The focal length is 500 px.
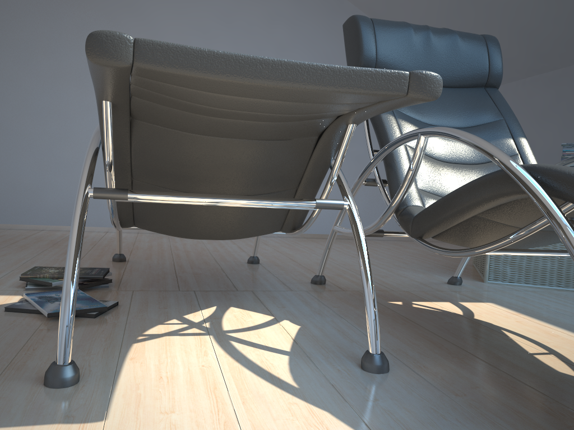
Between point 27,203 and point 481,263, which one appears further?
point 27,203

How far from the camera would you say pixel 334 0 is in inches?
180

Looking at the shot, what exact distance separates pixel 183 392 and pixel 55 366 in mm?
287

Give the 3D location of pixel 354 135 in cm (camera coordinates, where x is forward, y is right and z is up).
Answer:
(471, 64, 76)

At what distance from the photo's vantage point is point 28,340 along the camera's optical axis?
1.38 metres

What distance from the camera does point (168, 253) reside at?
10.4 feet

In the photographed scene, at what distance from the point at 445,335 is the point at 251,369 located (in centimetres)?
74

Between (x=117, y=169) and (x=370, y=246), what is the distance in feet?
9.86

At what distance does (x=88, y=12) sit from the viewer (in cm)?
406

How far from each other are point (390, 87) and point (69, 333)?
87 centimetres

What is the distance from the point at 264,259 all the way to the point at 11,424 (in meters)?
2.27

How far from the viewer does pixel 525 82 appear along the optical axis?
4231 mm

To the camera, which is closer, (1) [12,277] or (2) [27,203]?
(1) [12,277]

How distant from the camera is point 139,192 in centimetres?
135

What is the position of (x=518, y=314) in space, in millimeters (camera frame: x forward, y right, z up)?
(2024, 944, -405)

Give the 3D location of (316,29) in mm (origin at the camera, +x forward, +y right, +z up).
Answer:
(4548, 269, 1700)

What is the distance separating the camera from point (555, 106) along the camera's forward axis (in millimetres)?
3897

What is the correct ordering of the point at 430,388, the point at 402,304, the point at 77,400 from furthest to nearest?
1. the point at 402,304
2. the point at 430,388
3. the point at 77,400

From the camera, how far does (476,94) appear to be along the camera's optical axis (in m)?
2.25

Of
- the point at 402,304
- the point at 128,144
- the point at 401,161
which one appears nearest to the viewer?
the point at 128,144

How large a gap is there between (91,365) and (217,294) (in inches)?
34.4

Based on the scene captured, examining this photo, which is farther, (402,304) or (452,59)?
(452,59)

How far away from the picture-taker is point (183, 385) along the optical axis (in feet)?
3.71
